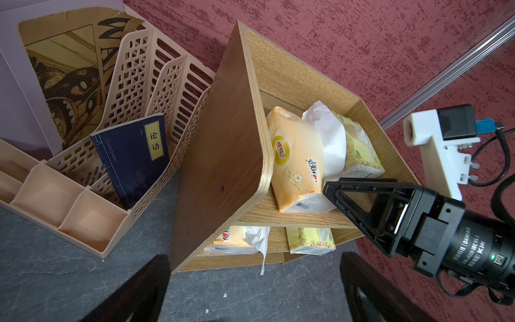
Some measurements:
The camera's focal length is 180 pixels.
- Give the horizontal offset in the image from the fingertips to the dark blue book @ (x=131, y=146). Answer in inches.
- Close to 10.0 in to the left.
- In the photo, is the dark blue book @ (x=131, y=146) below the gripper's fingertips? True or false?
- False.
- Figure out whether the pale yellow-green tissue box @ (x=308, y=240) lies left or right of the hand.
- From what I can see, right.
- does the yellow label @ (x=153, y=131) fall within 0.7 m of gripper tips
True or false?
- true
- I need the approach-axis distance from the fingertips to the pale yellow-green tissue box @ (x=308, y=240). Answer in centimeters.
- That'd be 18.3 cm.
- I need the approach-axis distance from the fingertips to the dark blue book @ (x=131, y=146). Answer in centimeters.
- Approximately 27.9 cm.
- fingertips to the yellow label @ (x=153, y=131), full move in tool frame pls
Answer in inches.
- It's 8.8 in to the left, 1.5 in down and 12.4 in forward.
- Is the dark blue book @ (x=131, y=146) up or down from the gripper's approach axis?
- Move down.
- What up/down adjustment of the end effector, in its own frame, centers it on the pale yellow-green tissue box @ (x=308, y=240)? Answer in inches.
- Move 7.9 in down.
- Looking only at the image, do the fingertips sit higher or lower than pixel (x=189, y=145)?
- In the image, the fingertips appear lower than pixel (x=189, y=145).
